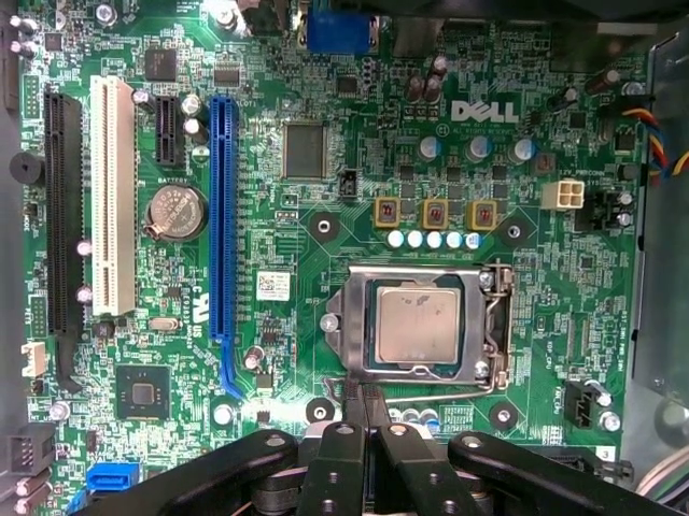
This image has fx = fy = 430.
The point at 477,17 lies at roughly 0.116 m from the camera.
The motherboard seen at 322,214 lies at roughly 0.169 m from the camera.
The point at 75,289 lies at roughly 0.165 m from the camera.
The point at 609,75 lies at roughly 0.154 m from the camera.
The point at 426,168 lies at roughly 0.168 m from the camera.
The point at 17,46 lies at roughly 0.161 m from the camera.
